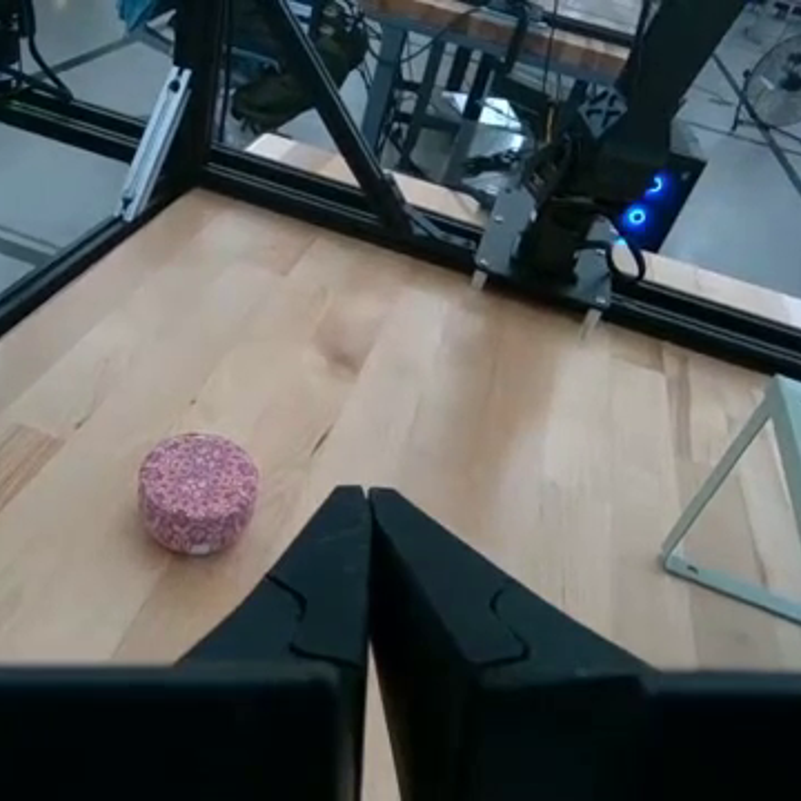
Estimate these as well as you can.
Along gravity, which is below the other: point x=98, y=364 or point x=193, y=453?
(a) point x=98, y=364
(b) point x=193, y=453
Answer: a
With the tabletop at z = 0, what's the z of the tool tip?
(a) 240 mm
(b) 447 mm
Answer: a
